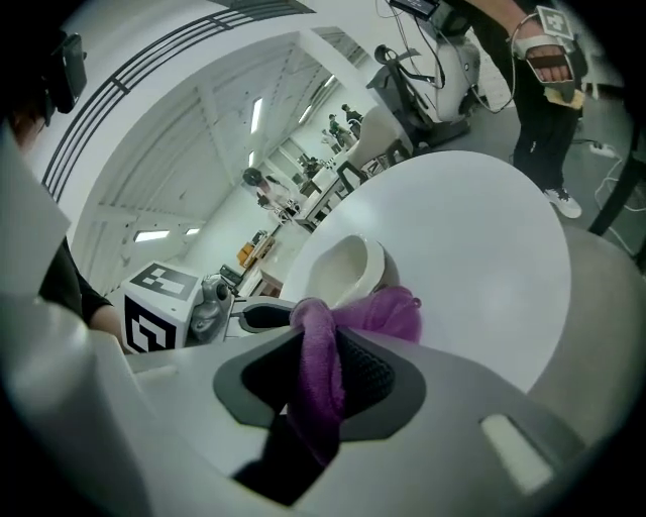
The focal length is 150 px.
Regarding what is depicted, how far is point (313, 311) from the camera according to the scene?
102mm

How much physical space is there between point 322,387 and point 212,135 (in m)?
3.818

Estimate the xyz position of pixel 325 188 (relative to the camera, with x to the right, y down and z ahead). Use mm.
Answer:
(29, -684, 1525)

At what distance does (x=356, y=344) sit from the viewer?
0.077 meters

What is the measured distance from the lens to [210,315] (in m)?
0.124

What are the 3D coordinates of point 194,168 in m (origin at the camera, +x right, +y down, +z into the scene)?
(-2.818, -1.879, 2.499)

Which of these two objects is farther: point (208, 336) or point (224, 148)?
point (224, 148)

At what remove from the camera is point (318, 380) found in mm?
78

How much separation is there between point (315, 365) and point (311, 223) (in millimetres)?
1533

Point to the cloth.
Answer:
(390,311)

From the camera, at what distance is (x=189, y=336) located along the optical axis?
0.109m

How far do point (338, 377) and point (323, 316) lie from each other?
0.140ft

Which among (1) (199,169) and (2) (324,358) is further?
(1) (199,169)

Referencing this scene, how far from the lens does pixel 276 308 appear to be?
0.178 metres

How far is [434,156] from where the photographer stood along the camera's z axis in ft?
0.732

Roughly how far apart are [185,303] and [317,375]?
12.1 centimetres

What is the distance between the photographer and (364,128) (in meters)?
0.788

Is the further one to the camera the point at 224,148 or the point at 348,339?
the point at 224,148
